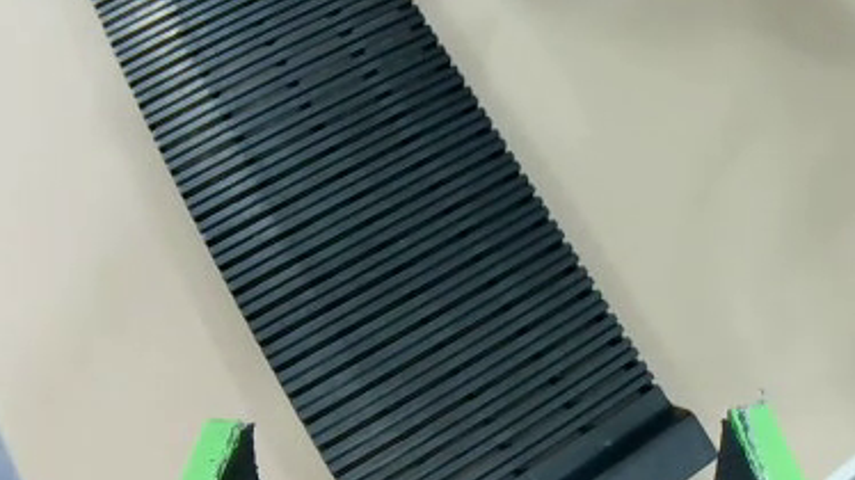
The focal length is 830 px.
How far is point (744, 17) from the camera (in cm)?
56.3
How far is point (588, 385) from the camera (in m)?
0.44
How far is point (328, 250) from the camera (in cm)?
44.7
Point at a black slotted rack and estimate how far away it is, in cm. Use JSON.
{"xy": [357, 213], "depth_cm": 45.5}
